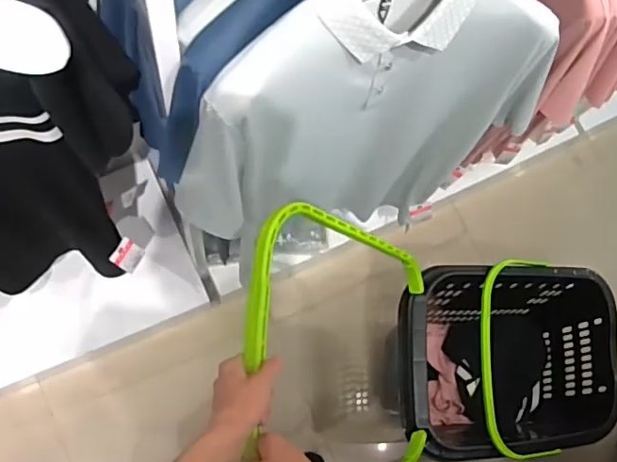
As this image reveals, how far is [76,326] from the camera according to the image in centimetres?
124.5

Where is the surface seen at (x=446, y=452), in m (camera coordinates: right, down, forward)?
(0.268, 0.407, 1.001)

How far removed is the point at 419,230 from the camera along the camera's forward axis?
5.104 feet

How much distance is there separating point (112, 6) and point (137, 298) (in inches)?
31.86

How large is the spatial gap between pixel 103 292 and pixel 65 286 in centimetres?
9.3

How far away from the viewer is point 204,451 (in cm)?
49.7

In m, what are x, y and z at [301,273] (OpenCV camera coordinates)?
(-0.018, 0.107, 1.457)

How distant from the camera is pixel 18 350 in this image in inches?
48.92

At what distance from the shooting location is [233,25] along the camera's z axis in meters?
0.55

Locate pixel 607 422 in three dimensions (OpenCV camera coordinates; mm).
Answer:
(660, 400, 1080)

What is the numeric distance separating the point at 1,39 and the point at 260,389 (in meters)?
0.41

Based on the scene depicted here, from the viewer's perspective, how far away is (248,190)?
2.477 ft

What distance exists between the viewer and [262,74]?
1.782ft

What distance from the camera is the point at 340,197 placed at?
1.05 meters

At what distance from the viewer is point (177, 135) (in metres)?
0.63
